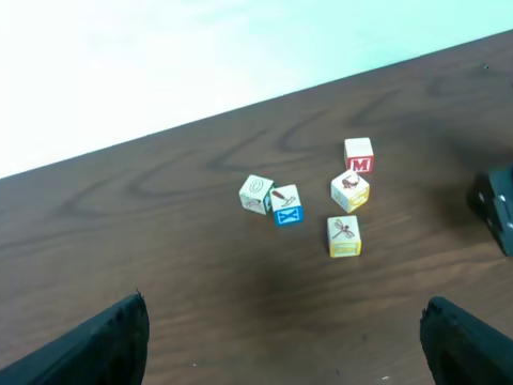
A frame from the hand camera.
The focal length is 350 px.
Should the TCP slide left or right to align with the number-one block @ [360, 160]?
In this image, the number-one block @ [360, 160] sits on the gripper's right.

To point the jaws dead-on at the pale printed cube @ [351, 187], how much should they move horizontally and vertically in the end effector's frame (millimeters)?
The sideways and vertical offset from the gripper's axis to the pale printed cube @ [351, 187] is 72 millimeters right and 87 millimeters down.

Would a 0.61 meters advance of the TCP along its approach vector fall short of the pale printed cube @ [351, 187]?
no

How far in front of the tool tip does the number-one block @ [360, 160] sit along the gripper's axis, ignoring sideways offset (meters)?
Measured along the approach axis, the fingertips are short of the number-one block @ [360, 160] by 0.309 meters.

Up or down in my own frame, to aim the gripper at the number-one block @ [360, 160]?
In the gripper frame, pointing straight at the number-one block @ [360, 160] requires the gripper to move down.

